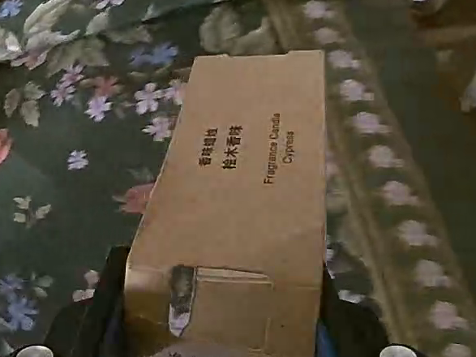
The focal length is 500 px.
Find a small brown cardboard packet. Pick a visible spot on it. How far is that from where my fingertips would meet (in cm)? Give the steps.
Where the fingertips would meet: at (211, 279), depth ≈ 12.9 cm
Small brown cardboard packet: at (229, 247), depth ≈ 9.8 cm
Forward = object depth - fingertip depth = 9.8 - 12.9 = -3.1 cm
Right of the fingertips ≈ 0.3 cm
Down from the fingertips ≈ -1.6 cm
Total distance = sqrt(forward^2 + right^2 + down^2) = sqrt((-3.1)^2 + 0.3^2 + (-1.6)^2) = 3.5 cm
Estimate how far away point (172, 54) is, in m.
0.245
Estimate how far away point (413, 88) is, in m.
0.222
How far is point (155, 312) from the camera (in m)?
0.096
